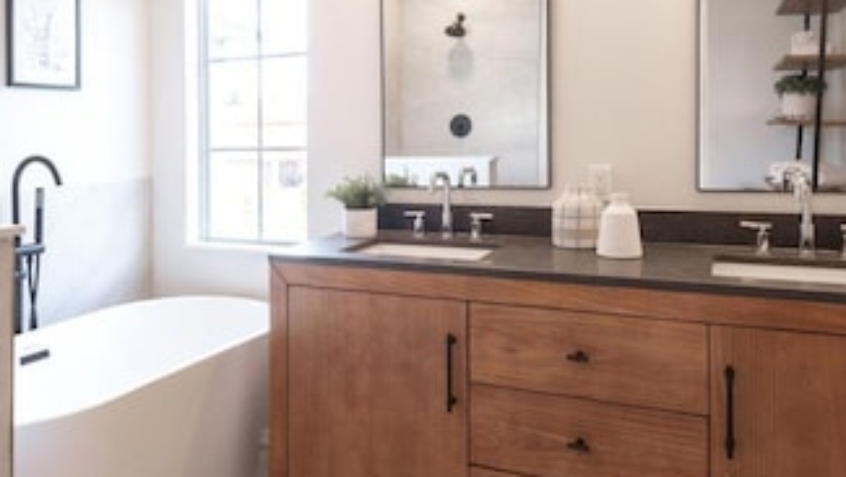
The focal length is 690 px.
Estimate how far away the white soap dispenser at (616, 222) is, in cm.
206.6
